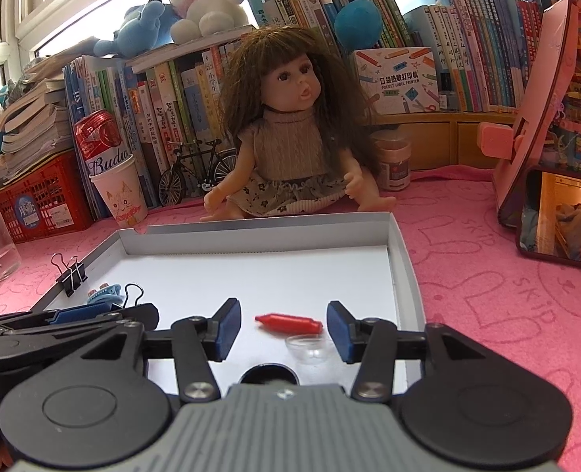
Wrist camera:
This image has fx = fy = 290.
Would you say the point at (520, 277) sits under 400 millimetres away from the camera? (yes/no) -> yes
Measured from the camera, is the point at (234, 41) farther than the point at (317, 81)? (yes/no) -> yes
Answer this for the image: the point at (446, 166) closer to the camera than the point at (190, 365)? (yes/no) -> no
Estimate depth: the point at (345, 89). Answer in mm. -> 310 millimetres
How far does the point at (319, 188) lie from the point of view of this shot? Answer in mm. -> 335 millimetres
Checking: how far is the point at (190, 365) from the point at (317, 81)? Answer in mm. -> 309 millimetres
